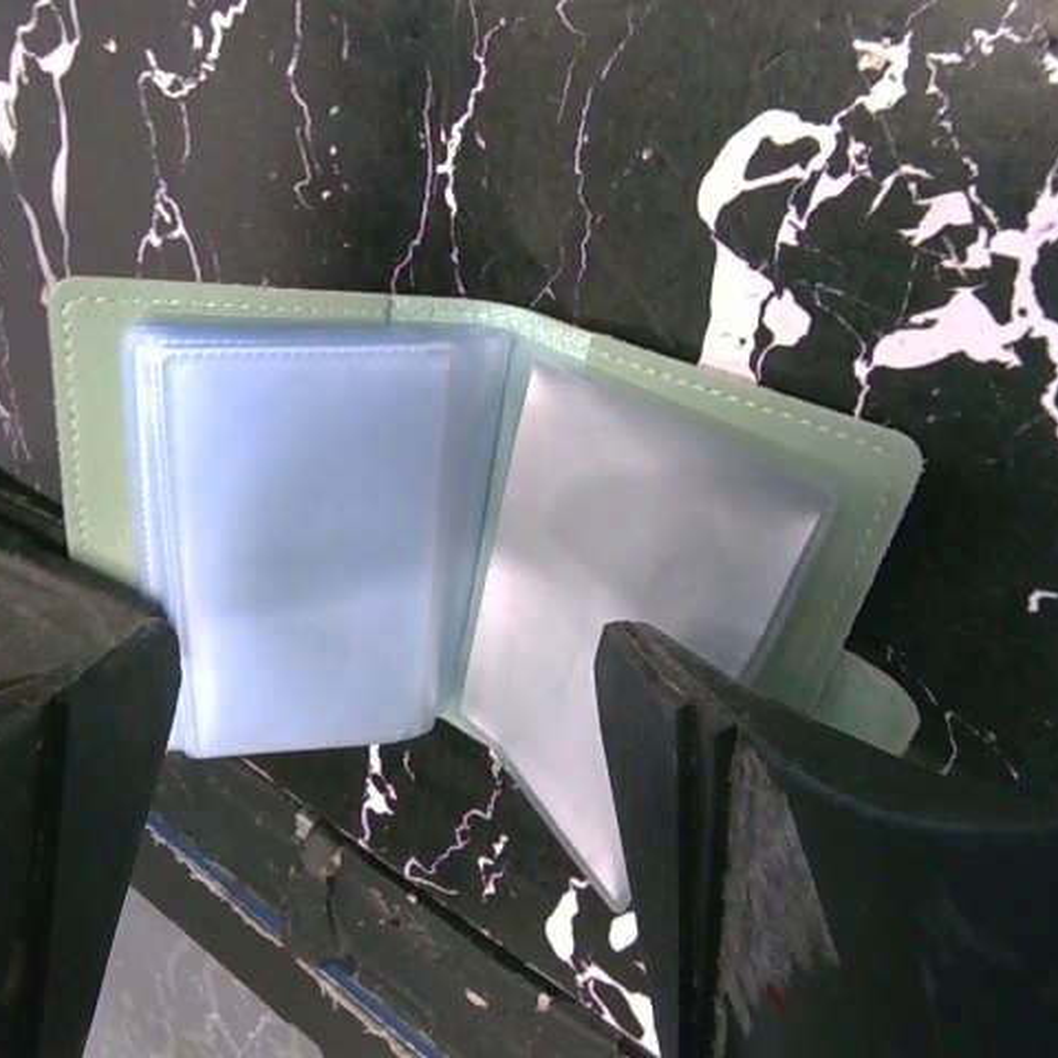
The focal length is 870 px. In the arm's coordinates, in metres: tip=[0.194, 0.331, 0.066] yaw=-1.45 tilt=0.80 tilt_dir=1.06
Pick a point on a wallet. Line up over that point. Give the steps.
Wallet: at (391, 505)
Going straight down, the gripper lands at: (522, 551)
Error right in the picture: about -0.018 m
Error up in the picture: about 0.013 m
Picture right, in the arm's axes = (cos(yaw), sin(yaw)) = (cos(-1.45), sin(-1.45)) = (0.121, -0.993)
Picture up, in the arm's axes = (-sin(yaw), cos(yaw)) = (0.993, 0.121)
Move = error right * picture right + error up * picture up = -0.018 * (0.121, -0.993) + 0.013 * (0.993, 0.121) = (0.011, 0.019) m
Target = tip + move = (0.194, 0.331) + (0.011, 0.019) = (0.205, 0.350) m
Length of the move = sqrt(0.011^2 + 0.019^2) = 0.022 m
Lined up already (within 0.02 m)? 0.022 >= 0.02, so no
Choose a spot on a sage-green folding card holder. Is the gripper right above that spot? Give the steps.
Sage-green folding card holder: at (616, 430)
Going straight down, the gripper lands at: (522, 551)
Error right in the picture: about 0.018 m
Error up in the picture: about 0.030 m
Picture right, in the arm's axes = (cos(yaw), sin(yaw)) = (cos(-1.45), sin(-1.45)) = (0.121, -0.993)
Picture up, in the arm's axes = (-sin(yaw), cos(yaw)) = (0.993, 0.121)
Move = error right * picture right + error up * picture up = 0.018 * (0.121, -0.993) + 0.030 * (0.993, 0.121) = (0.032, -0.014) m
Target = tip + move = (0.194, 0.331) + (0.032, -0.014) = (0.226, 0.317) m
Length of the move = sqrt(0.032^2 + (-0.014)^2) = 0.035 m
Lined up (within 0.02 m)? 0.035 >= 0.02, so no
